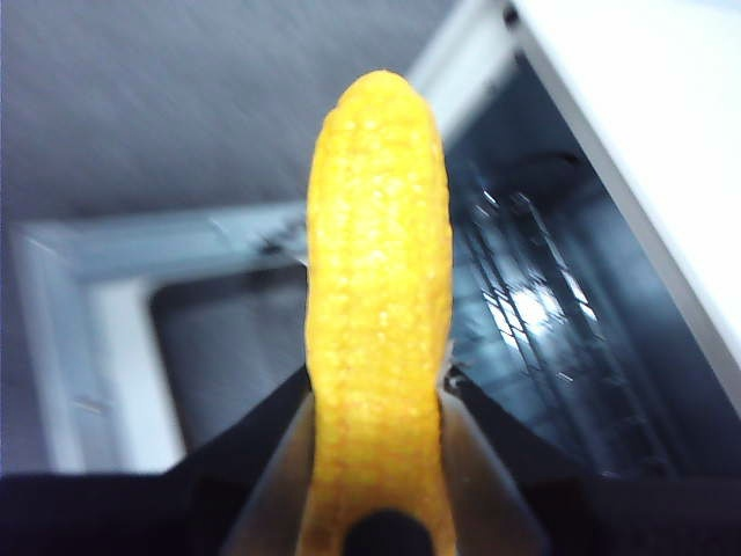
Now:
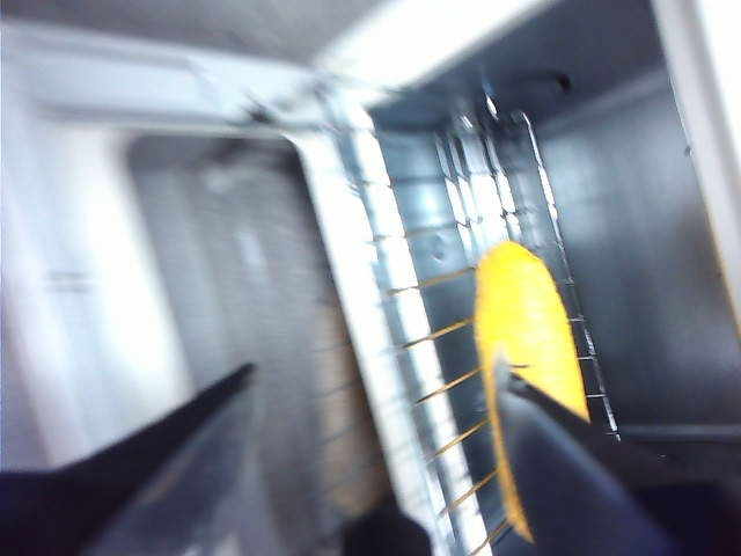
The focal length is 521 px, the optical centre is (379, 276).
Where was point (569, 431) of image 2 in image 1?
on the gripper
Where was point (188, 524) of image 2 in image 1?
on the gripper
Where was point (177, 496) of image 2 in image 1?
on the gripper
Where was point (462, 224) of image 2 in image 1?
[492, 302]
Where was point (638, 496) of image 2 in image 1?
on the gripper
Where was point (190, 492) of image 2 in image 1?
on the gripper
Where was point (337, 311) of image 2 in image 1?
hidden
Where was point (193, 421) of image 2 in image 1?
on the gripper
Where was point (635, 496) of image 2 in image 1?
on the gripper
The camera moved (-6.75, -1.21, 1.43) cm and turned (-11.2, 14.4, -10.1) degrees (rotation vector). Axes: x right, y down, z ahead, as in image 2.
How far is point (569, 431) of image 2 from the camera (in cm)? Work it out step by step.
Match in image 1: it moves with the camera, so can't triangulate
Estimated depth: about 9.5 cm
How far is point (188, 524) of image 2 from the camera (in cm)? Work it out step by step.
Match in image 1: it moves with the camera, so can't triangulate
Estimated depth: about 8.9 cm
